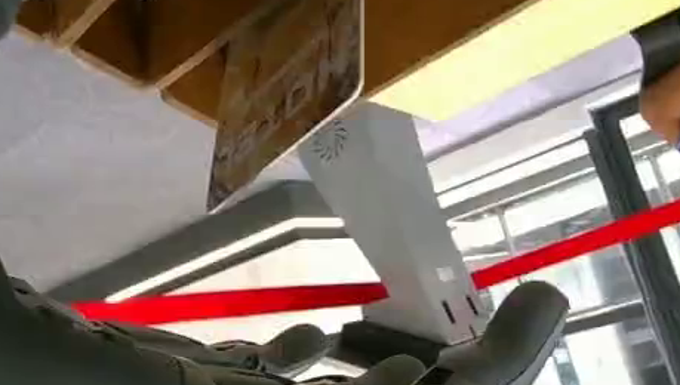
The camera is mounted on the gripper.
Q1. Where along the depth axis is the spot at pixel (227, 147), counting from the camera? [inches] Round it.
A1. 6 inches

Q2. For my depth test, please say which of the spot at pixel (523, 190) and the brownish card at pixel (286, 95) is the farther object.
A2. the spot at pixel (523, 190)

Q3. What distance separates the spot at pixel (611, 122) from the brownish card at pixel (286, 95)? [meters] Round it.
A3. 3.43 meters

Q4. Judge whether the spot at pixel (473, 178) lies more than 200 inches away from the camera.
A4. no

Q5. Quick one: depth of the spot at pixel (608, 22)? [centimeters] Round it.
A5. 50 centimeters

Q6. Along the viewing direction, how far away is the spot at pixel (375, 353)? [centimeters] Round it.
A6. 120 centimeters

